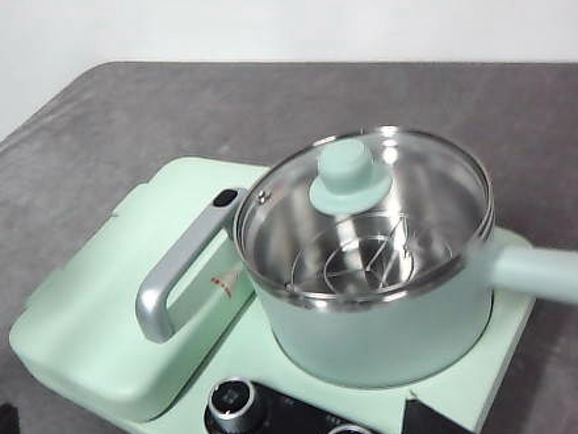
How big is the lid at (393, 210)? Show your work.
Physical span ~ 15.3 cm
Edge pixels: (238, 246), (490, 189)
Span in the image = sqrt((490 - 238)**2 + (246 - 189)**2) = 258 px
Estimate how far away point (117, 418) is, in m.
0.435
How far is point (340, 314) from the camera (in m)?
0.336
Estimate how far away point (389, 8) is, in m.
0.718
